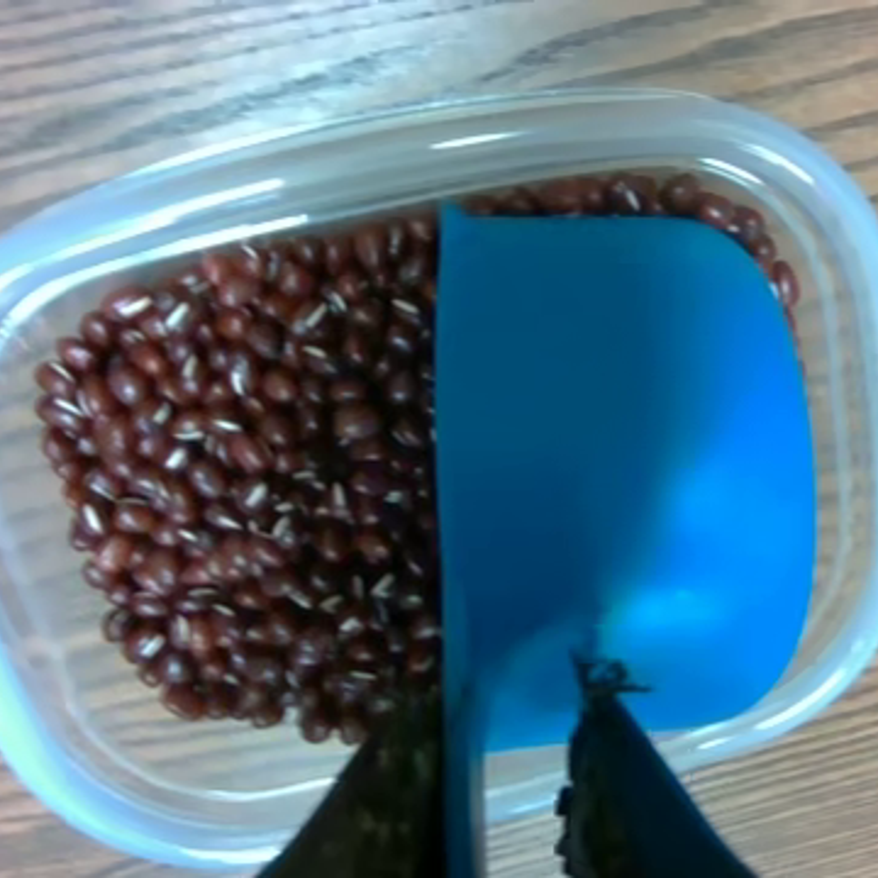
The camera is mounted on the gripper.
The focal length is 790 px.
Along the gripper's pointing direction, would the red-brown beans at x=242, y=491 lie beyond a 0.02 m advance? Write 1 for yes and 0 for no.
=> 1
Please estimate how far the blue scoop at x=618, y=464 lies ahead of the gripper tips along its pointing axis. Measure in m.
=> 0.017
The blue scoop at x=618, y=464 is the target. How far do I shift sideways and vertically to align (m)? Use signs: + is left and up.
=> (-0.011, 0.026)
